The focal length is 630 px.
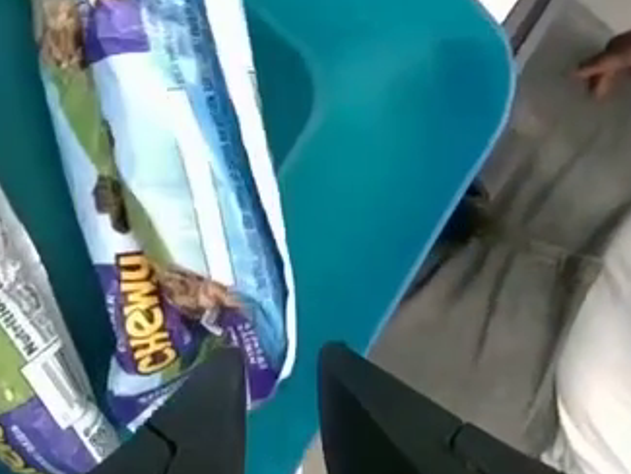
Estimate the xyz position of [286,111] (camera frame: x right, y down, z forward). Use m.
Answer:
(-0.010, -0.039, 0.198)

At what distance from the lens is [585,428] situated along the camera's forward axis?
624 millimetres

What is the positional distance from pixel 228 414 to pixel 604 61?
0.65 meters

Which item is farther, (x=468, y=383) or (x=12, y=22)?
(x=468, y=383)

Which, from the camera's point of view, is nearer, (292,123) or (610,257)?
(292,123)

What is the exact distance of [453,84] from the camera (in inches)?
6.37

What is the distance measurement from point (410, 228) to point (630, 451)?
1.731 ft

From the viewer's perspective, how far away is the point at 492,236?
623 mm

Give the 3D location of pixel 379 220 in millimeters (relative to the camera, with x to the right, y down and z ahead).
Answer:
(16, -4, 167)

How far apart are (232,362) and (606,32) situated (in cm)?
65.7

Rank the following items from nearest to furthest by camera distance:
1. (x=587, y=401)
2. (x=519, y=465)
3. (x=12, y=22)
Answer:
(x=519, y=465) → (x=12, y=22) → (x=587, y=401)

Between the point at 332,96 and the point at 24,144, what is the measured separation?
9.3 cm

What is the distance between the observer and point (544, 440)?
70.2cm

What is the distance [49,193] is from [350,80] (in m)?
0.09

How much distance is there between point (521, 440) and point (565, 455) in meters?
0.05

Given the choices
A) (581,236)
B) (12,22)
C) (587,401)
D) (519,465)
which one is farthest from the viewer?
(581,236)

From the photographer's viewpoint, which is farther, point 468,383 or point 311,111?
point 468,383

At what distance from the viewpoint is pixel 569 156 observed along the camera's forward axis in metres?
0.65

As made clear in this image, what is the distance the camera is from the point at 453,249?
608 mm

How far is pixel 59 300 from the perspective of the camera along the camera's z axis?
173 millimetres

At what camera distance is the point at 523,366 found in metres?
0.67

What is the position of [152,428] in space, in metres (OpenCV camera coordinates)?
(-0.019, 0.022, 0.071)

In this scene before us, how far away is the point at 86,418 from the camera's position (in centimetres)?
15.7
